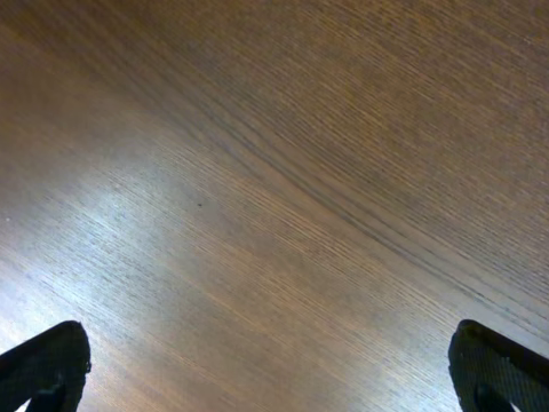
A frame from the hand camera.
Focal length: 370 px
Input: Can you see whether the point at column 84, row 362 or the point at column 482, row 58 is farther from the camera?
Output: The point at column 482, row 58 lies farther out.
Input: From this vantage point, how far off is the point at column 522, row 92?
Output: The camera is 17.9 cm from the point at column 522, row 92.
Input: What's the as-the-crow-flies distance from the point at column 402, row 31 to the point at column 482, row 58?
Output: Just about 4.1 cm.
